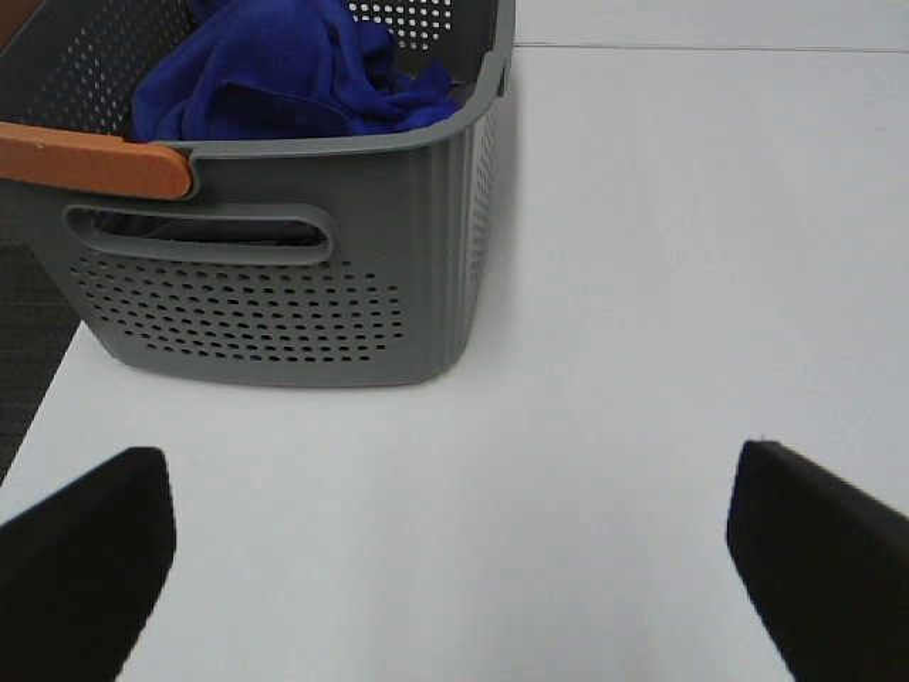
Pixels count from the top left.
I need to center on the towel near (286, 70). Shift left or right?
Left, as far as I can tell.
How much more must the gripper move forward for its fingers to be level with the towel?
0.414 metres or so.
